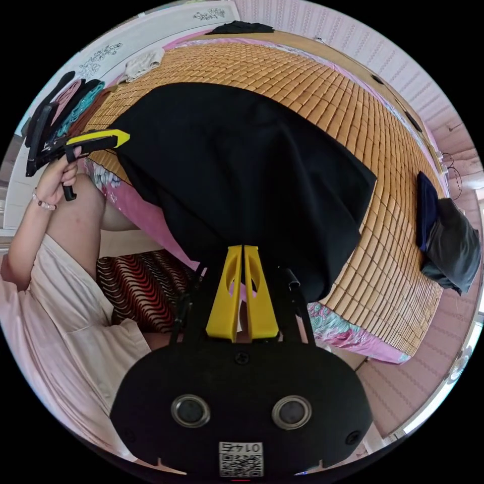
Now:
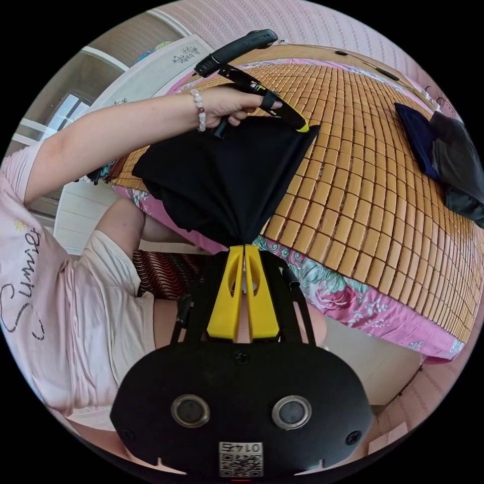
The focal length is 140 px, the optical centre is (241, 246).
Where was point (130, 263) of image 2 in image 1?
[95, 284]
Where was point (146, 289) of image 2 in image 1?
[124, 314]
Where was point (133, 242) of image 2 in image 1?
[93, 245]
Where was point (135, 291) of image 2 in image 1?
[107, 320]
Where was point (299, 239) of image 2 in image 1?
[333, 299]
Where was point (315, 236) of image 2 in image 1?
[344, 296]
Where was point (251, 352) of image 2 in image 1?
on the gripper
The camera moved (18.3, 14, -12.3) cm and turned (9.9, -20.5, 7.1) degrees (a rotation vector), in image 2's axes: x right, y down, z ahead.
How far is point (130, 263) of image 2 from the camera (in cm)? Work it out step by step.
Match in image 1: (95, 284)
Lens distortion: too large to triangulate
Estimated depth ≈ 50.0 cm
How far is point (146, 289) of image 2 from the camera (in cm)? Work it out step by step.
Match in image 1: (124, 314)
Lens distortion: too large to triangulate
Estimated depth ≈ 49.9 cm
